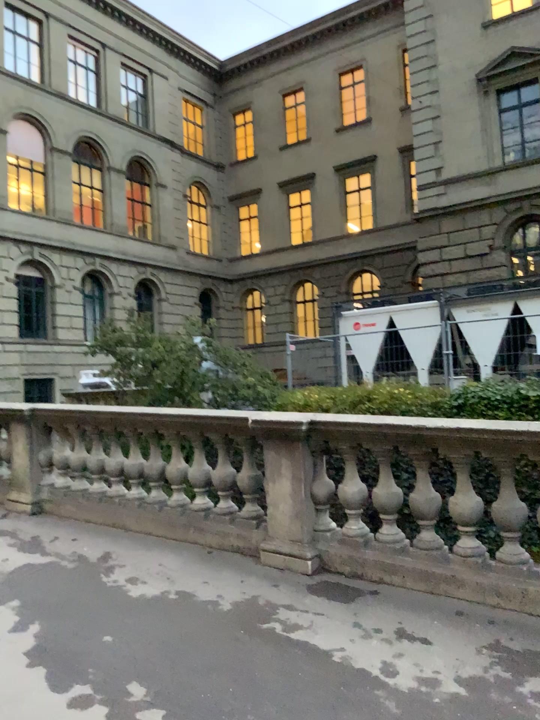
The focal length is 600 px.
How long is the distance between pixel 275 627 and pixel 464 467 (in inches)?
56.5

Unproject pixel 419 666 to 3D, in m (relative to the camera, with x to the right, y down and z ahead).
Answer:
(0.71, 1.49, 2.85)

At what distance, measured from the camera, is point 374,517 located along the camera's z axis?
13.1 ft

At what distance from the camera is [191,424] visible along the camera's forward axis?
4.82 metres

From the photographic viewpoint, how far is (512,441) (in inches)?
135

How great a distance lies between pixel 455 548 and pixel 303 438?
1.21 meters

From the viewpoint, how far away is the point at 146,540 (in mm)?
4926

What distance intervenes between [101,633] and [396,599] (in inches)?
67.7

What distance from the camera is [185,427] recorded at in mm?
4867

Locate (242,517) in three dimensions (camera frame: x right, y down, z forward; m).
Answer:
(-0.21, 1.31, 4.74)

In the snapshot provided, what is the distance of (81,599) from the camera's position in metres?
3.76

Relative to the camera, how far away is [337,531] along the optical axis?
4.09 meters

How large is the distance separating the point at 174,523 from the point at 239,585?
121 cm

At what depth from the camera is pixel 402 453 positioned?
3834 mm

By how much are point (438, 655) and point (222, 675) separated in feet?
3.48

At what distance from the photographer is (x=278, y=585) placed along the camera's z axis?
3.87m

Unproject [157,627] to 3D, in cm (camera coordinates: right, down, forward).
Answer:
(-62, 153, 334)
